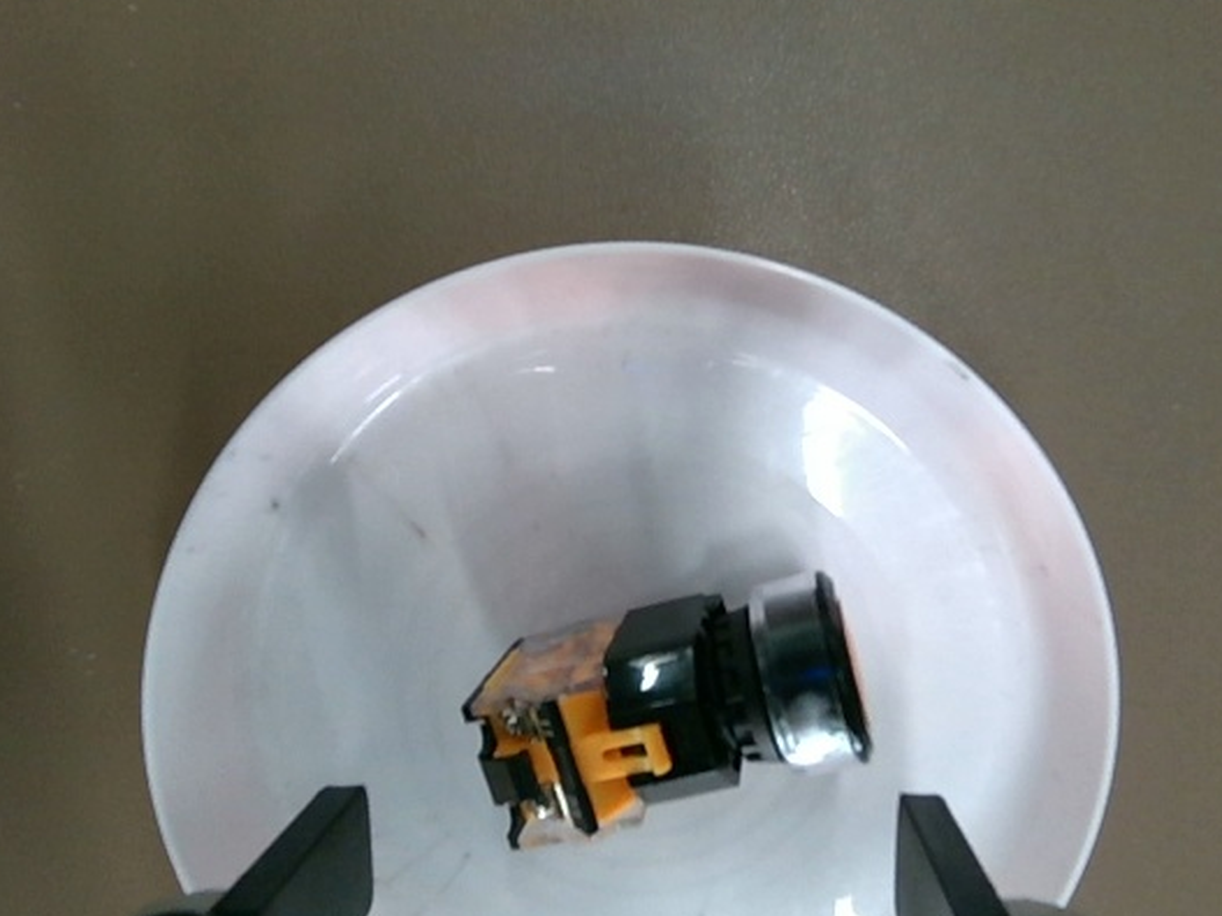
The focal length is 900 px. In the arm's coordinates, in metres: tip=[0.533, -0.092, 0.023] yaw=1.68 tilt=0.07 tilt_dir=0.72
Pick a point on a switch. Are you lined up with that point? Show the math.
Switch: pixel (662, 713)
Going straight down, the gripper lands at: (642, 815)
Gap right in the picture ≈ 0.004 m
Gap up in the picture ≈ 0.025 m
Picture right, in the arm's axes = (cos(yaw), sin(yaw)) = (cos(1.68), sin(1.68)) = (-0.109, 0.994)
Picture up, in the arm's axes = (-sin(yaw), cos(yaw)) = (-0.994, -0.109)
Move = gap right × picture right + gap up × picture up = 0.004 × (-0.109, 0.994) + 0.025 × (-0.994, -0.109) = (-0.025, 0.001) m
Target = tip + move = (0.533, -0.092) + (-0.025, 0.001) = (0.508, -0.091) m
Length of the move = √((-0.025)² + 0.001²) = 0.025 m
Lined up (within 0.02 m)? 0.025 ≥ 0.02, so no
